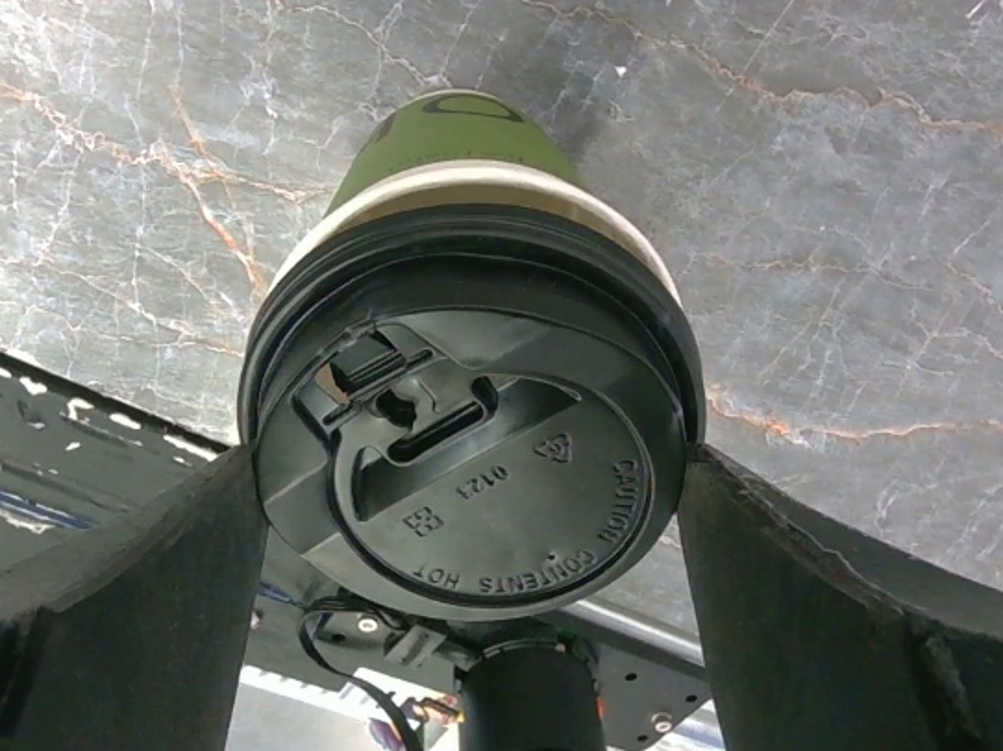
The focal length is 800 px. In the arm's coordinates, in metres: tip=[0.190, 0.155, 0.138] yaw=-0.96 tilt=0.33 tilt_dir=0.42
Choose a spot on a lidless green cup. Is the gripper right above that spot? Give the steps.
Lidless green cup: at (433, 160)
Spot straight below the gripper: (472, 460)
Offset right in the image ≈ -0.005 m
Offset up in the image ≈ 0.045 m
Image right, in the arm's axes = (cos(yaw), sin(yaw)) = (cos(-0.96), sin(-0.96)) = (0.574, -0.819)
Image up, in the arm's axes = (-sin(yaw), cos(yaw)) = (0.819, 0.574)
Move = offset right × image right + offset up × image up = -0.005 × (0.574, -0.819) + 0.045 × (0.819, 0.574) = (0.034, 0.030) m
Target = tip + move = (0.190, 0.155) + (0.034, 0.030) = (0.224, 0.185) m
Distance to move = √(0.034² + 0.030²) = 0.045 m
Lined up (within 0.02 m)? 0.045 ≥ 0.02, so no
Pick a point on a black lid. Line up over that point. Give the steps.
Black lid: at (470, 409)
Spot straight below the gripper: (472, 460)
Offset right in the image ≈ -0.001 m
Offset up in the image ≈ 0.016 m
Image right, in the arm's axes = (cos(yaw), sin(yaw)) = (cos(-0.96), sin(-0.96)) = (0.574, -0.819)
Image up, in the arm's axes = (-sin(yaw), cos(yaw)) = (0.819, 0.574)
Move = offset right × image right + offset up × image up = -0.001 × (0.574, -0.819) + 0.016 × (0.819, 0.574) = (0.013, 0.010) m
Target = tip + move = (0.190, 0.155) + (0.013, 0.010) = (0.203, 0.165) m
Distance to move = √(0.013² + 0.010²) = 0.016 m
Lined up before moving (within 0.02 m)? 0.016 < 0.02, so yes
